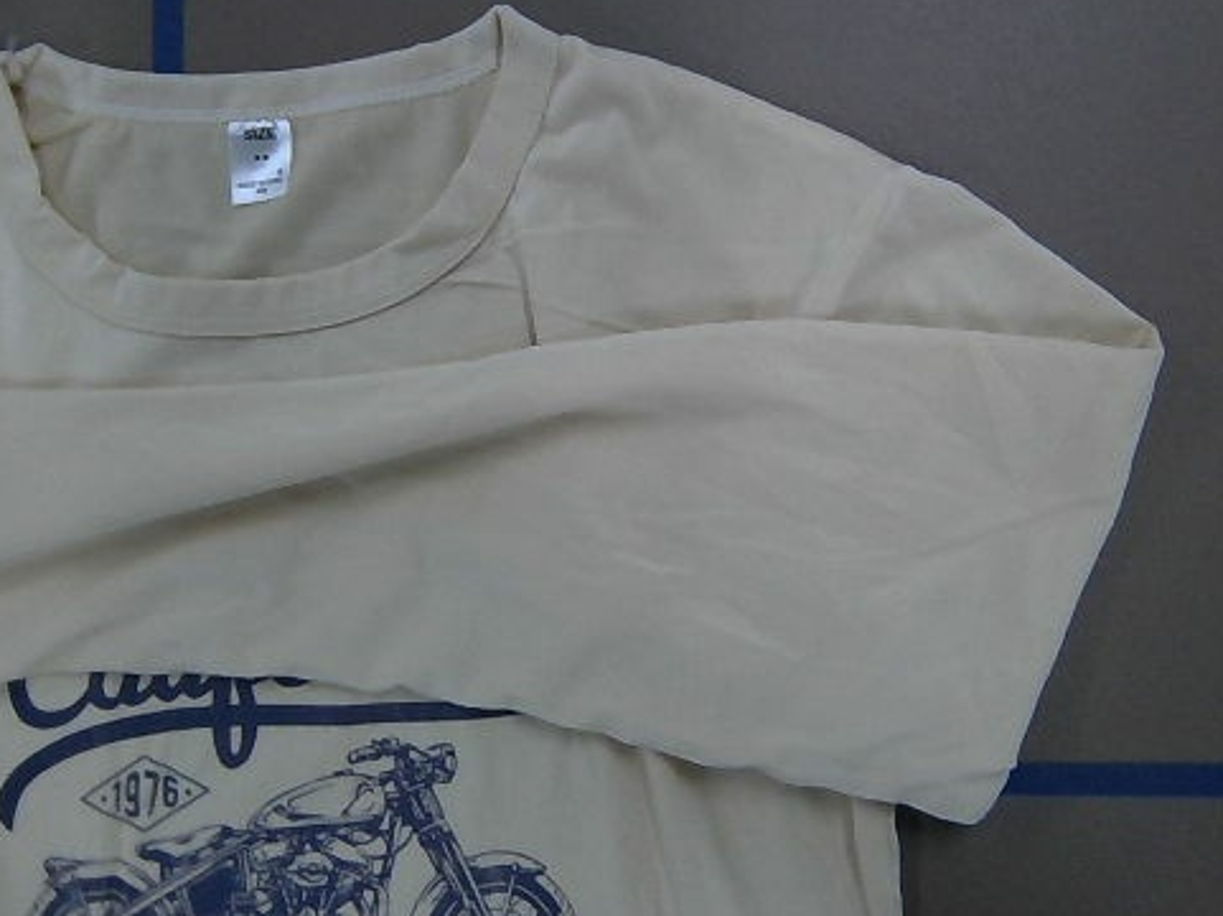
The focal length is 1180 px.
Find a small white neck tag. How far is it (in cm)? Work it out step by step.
Position in the image: (258, 143)
Endpoints: (259, 120), (259, 202)
Span in the image = 202 - 120 = 82 px
True span ≈ 2.6 cm
Depth = focal length × true span / span in the image = 1180 × 2.6 / 82 = 37.4 cm
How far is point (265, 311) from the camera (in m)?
0.367
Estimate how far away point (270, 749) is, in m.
0.357
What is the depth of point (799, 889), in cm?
34.5
